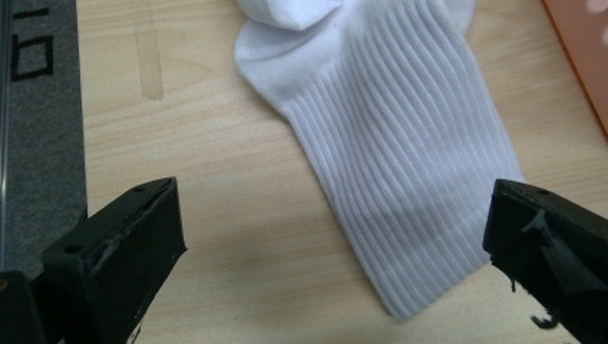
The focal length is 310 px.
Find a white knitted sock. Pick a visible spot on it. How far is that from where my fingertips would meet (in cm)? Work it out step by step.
Where the fingertips would meet: pixel (330, 192), depth ~ 11.4 cm
White knitted sock: pixel (370, 79), depth ~ 11.2 cm
Forward = object depth - fingertip depth = 11.2 - 11.4 = -0.2 cm
Right of the fingertips ~ 1.4 cm
Down from the fingertips ~ -4.1 cm
Total distance = sqrt(forward**2 + right**2 + down**2) = sqrt((-0.2)**2 + 1.4**2 + (-4.1)**2) = 4.3 cm
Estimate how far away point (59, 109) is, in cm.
81.4
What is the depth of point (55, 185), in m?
0.77
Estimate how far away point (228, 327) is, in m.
0.12
